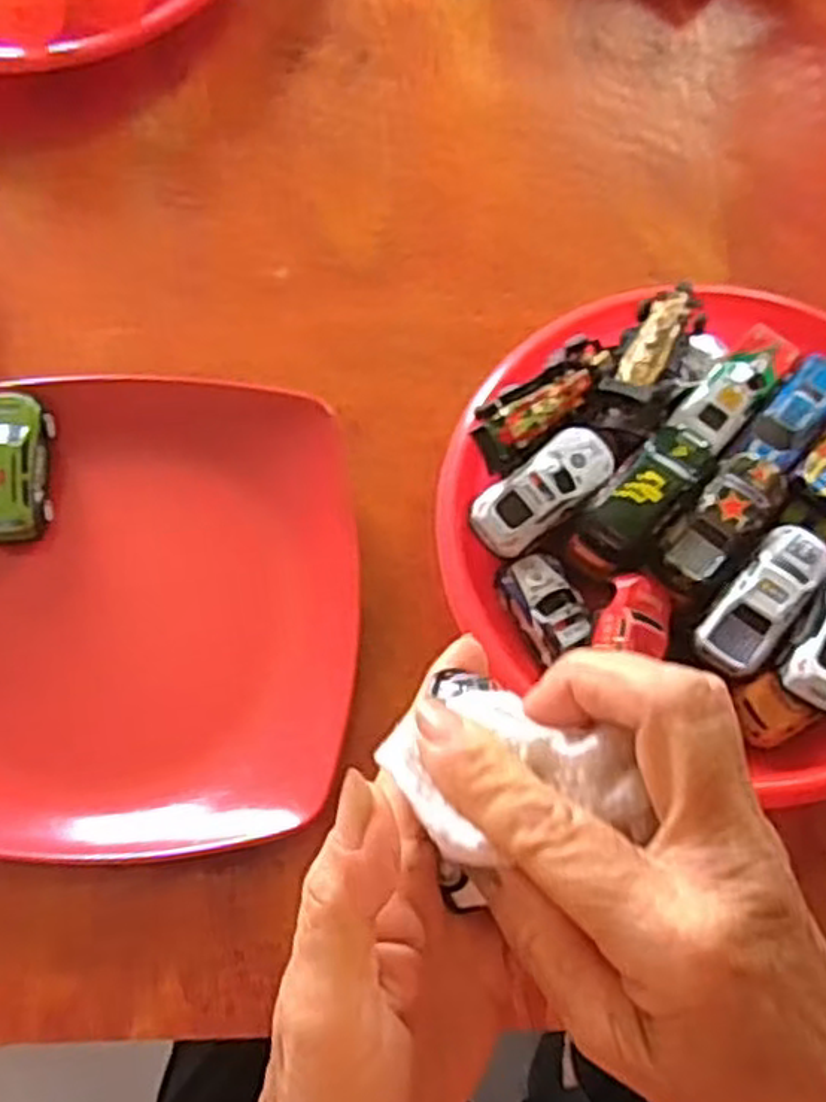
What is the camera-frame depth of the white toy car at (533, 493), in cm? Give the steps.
Opposite edges: (481, 544), (605, 441)
Actual span across the line of sight ≈ 6.7 cm
Span in pixels = √((605 - 481)² + (544 - 441)²) = 161 px
Focal length ≈ 980 px
Distance = focal length · actual span / span in pixels = 980 · 6.7 / 161 = 40.8 cm
